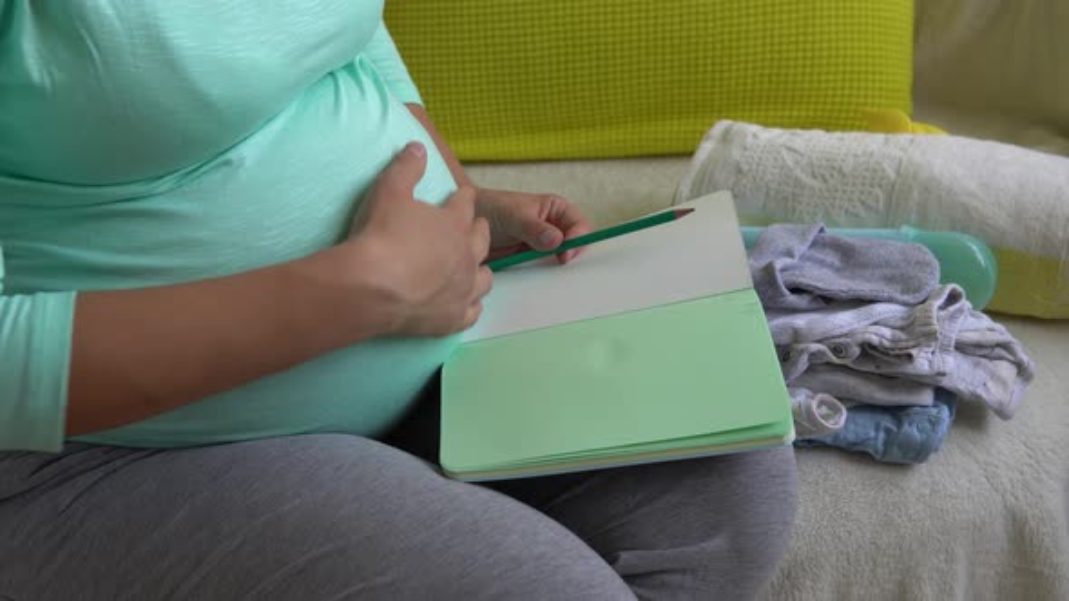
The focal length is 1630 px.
Does the stack of folded baby clothes surpass 20 in in width?
Answer: no
Measure how far the stack of folded baby clothes at <877, 341> and the open notebook at <618, 359> are from each other. Use inches. Round it.
Answer: 8 in
